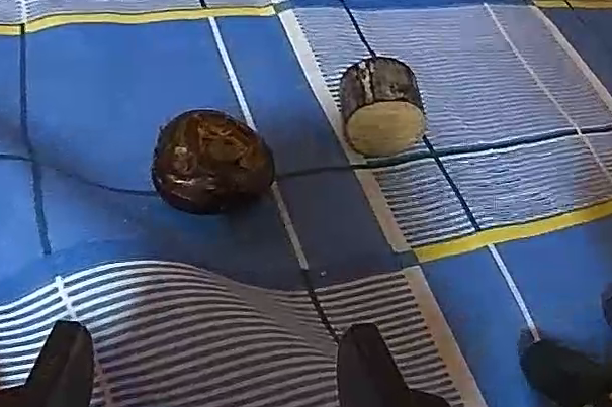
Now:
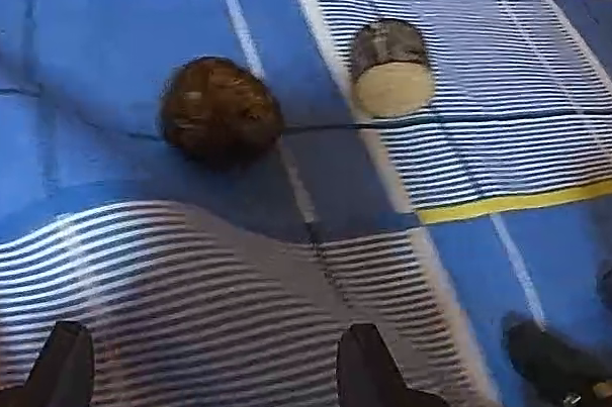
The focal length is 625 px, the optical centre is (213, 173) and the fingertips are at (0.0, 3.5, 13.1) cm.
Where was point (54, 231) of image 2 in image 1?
[52, 291]
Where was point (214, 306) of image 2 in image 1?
[211, 358]
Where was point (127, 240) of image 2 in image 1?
[124, 298]
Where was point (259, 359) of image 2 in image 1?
[257, 406]
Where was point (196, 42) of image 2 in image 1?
[187, 94]
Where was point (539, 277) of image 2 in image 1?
[539, 307]
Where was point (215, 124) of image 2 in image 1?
[205, 177]
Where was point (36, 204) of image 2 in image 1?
[34, 265]
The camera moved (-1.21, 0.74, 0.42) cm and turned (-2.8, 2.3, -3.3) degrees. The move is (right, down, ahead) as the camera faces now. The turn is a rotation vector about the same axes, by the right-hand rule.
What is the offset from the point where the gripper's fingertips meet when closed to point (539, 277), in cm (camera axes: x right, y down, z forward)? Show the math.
In image 1: (539, 307)
Lens distortion: noticeable, but triangulation still works here
Corrected for the turn = (539, 307) rotated by (2.8, -2.3, 3.3) degrees = (498, 290)
Shift in x = 498 - 539 = -41 px
Pixels from centre = 498 - 213 = 285 px
Depth = (focal length * move right - pixels from centre * move ahead) / shift = (625 * (-1.21) - 285 * 0.42) / (-41) = (-756.25 - 119.7) / (-41) = -875.95 / (-41) = 21.4 cm
Right of the camera: about 12.5 cm
Down from the camera: about 4.0 cm
From the fingertips = (right, down, depth) - fingertips = (12.5, 4.0, 21.4) - (0.0, 3.5, 13.1) = (12.5, 0.5, 8.3) cm
Would closing now pinch that exact spot? no
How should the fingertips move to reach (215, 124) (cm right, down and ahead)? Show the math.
In image 1: (205, 177)
Lens distortion: small
Corrected for the turn = (205, 177) rotated by (2.8, -2.3, 3.3) degrees = (181, 145)
Shift in x = 181 - 215 = -34 px
Pixels from centre = 181 - 213 = -32 px
Depth = (focal length * move right - pixels from centre * move ahead) / shift = (625 * (-1.21) - (-32) * 0.42) / (-34) = (-756.25 - (-13.44)) / (-34) = -742.81 / (-34) = 21.8 cm
Right of the camera = (x - centre x) * depth / focal length = (215 - 213) * 21.8 / 625 = 0.1 cm
Down from the camera = (y - centre y) * depth / focal length = (124 - 173) * 21.8 / 625 = -1.7 cm
From the fingertips = (right, down, depth) - fingertips = (0.1, -1.7, 21.8) - (0.0, 3.5, 13.1) = (0.1, -5.2, 8.7) cm
Would closing now pinch that exact spot? no
